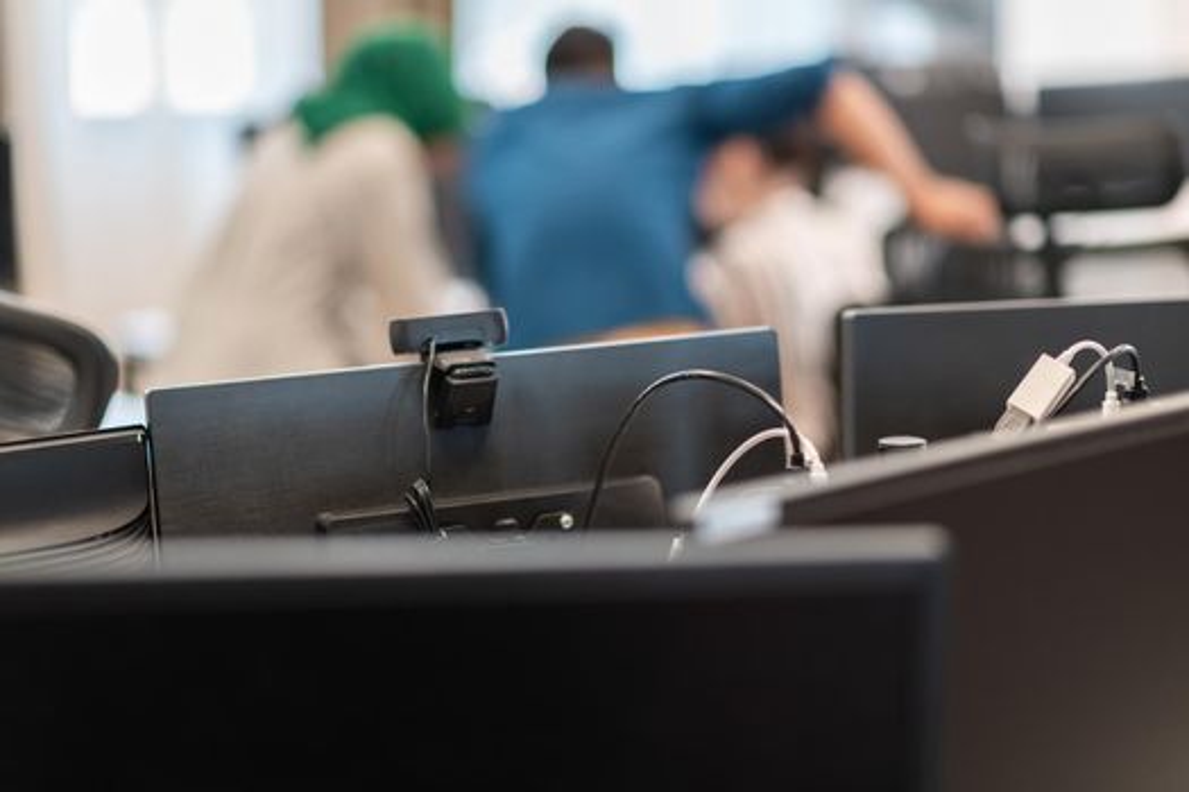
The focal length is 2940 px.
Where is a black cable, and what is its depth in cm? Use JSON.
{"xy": [673, 381], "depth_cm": 265.3}
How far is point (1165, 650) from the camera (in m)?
2.187
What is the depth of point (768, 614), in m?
1.813
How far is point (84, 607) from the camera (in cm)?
179.8
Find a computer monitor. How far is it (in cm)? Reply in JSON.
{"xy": [474, 467], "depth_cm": 261.5}
